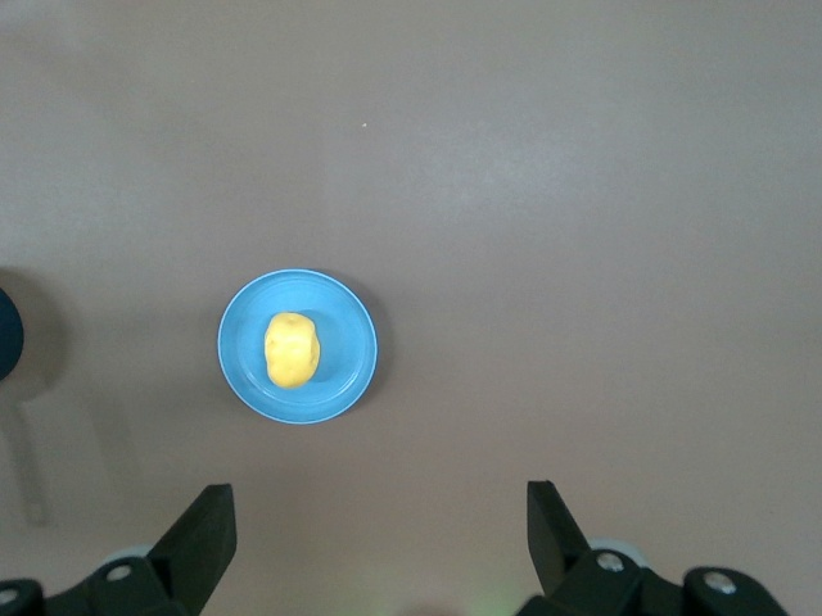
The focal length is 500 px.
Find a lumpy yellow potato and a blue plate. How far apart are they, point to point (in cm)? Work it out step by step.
Lumpy yellow potato: at (292, 345), depth: about 58.6 cm
Blue plate: at (312, 294), depth: about 62.1 cm
Gap in the image plane: about 6.4 cm
Depth gap = 62.1 - 58.6 = 3.5 cm
Total distance = sqrt(gap in the image plane^2 + depth gap^2) = sqrt(6.4^2 + 3.5^2) = 7.3 cm
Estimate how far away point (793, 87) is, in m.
0.583
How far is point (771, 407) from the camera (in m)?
0.653
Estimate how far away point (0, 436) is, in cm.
66.5
